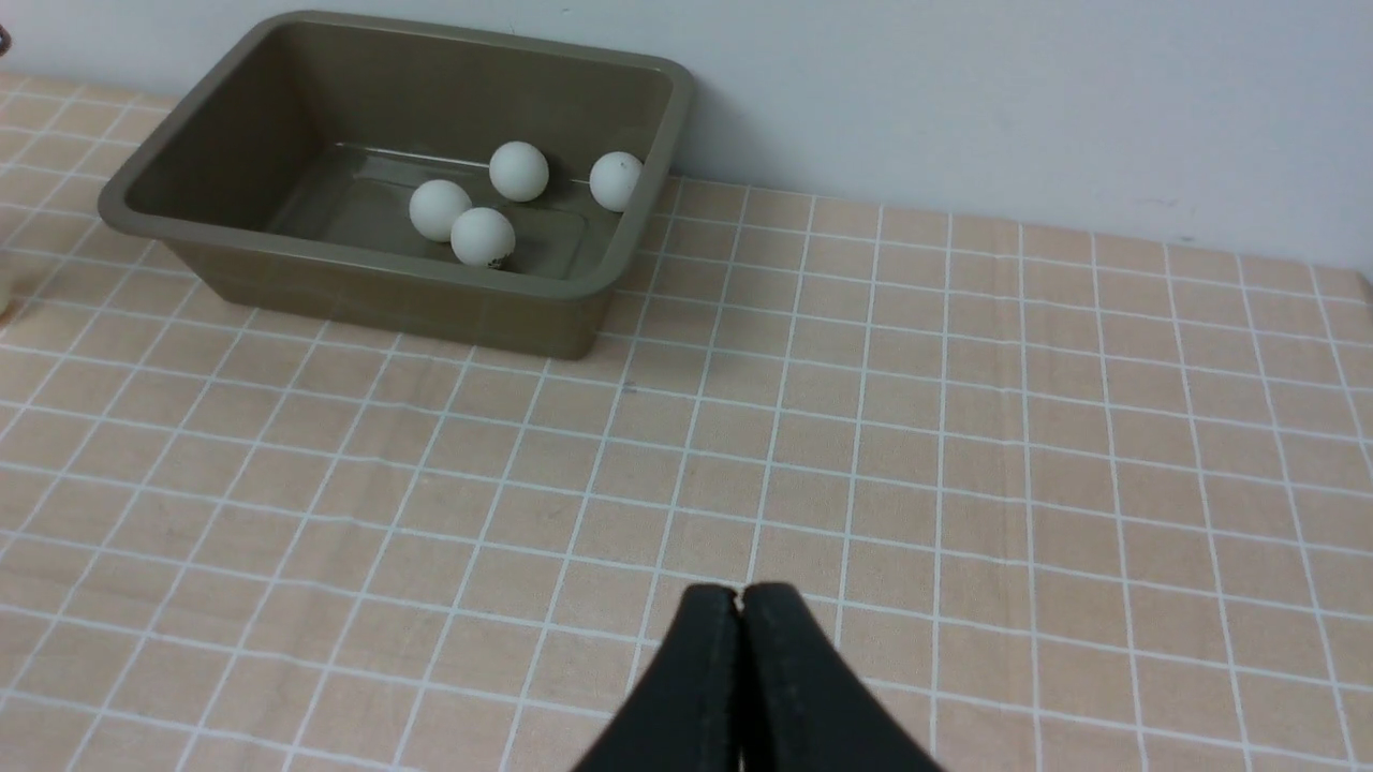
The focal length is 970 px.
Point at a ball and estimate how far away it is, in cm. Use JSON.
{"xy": [517, 162], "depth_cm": 65.0}
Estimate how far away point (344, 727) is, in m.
0.450
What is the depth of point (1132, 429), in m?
0.563
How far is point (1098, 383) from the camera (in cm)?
58.4
